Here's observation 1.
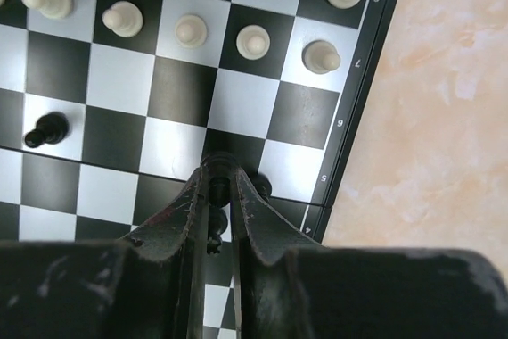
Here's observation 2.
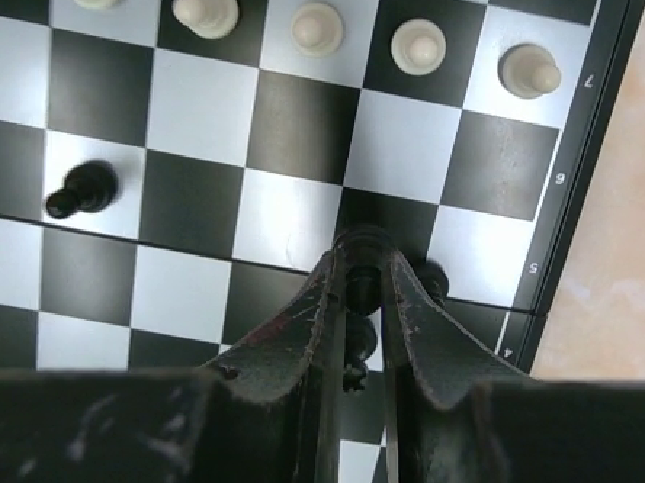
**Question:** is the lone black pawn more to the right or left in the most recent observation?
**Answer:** left

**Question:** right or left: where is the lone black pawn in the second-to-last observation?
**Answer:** left

